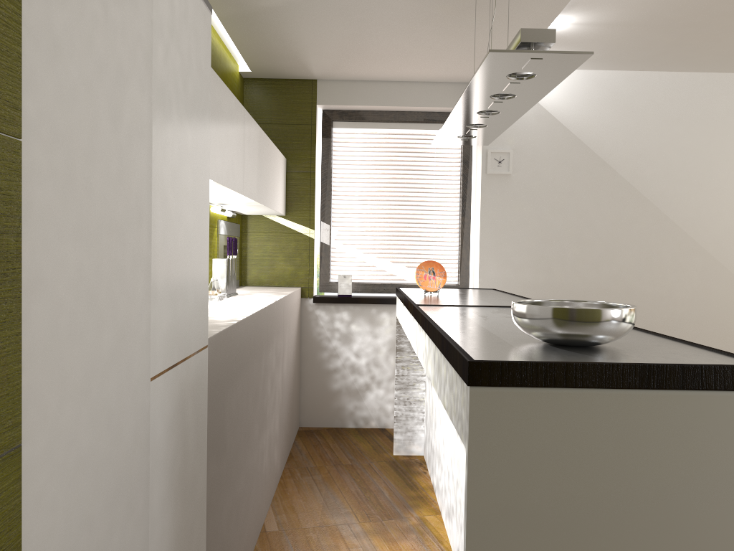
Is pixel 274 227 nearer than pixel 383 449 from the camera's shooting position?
No

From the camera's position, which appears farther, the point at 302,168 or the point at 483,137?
the point at 302,168

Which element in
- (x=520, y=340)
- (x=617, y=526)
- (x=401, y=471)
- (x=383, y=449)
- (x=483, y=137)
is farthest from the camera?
(x=383, y=449)

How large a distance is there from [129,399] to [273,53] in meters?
3.40

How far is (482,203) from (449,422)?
2157 millimetres

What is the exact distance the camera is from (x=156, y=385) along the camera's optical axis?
1.46 meters

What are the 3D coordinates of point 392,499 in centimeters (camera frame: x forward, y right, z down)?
(351, 14, 124)

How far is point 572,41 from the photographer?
162 inches

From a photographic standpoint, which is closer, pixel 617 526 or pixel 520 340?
pixel 617 526

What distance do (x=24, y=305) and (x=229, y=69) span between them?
149 inches

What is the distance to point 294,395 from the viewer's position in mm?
4516

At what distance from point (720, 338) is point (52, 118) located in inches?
198

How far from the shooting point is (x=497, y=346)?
5.21ft

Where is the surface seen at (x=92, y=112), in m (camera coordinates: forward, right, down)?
(1.08, -0.47, -0.28)

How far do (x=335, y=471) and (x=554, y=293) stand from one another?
212 centimetres

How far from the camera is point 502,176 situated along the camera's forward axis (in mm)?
4766

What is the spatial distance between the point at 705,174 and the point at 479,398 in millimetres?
4262

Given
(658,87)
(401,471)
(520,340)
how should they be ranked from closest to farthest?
(520,340), (401,471), (658,87)

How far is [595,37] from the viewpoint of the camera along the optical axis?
159 inches

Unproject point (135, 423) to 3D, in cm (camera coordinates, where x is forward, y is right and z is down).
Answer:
(132, -48, 31)

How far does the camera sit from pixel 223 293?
3.58 metres

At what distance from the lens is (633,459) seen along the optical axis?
134 centimetres

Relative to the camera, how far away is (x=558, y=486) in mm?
1344
